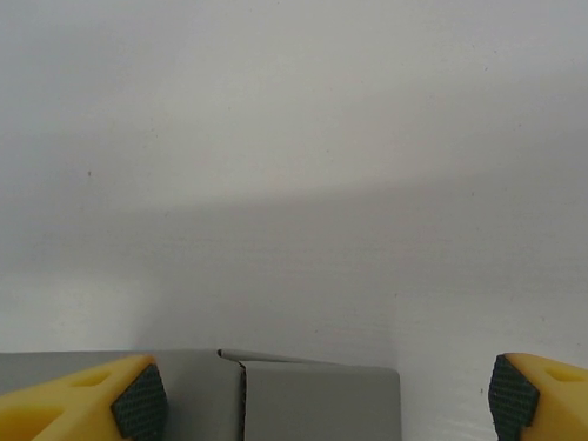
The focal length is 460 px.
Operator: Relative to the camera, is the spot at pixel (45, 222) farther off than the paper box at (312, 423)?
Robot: yes
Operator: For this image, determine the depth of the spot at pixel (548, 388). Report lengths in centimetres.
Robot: 7.3 cm
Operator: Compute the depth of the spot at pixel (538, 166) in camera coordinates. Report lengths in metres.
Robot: 0.171 m
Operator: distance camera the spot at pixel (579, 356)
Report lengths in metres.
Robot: 0.149 m
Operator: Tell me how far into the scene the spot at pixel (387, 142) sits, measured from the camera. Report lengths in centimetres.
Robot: 20.7 cm
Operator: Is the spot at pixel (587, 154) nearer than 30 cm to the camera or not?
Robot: yes
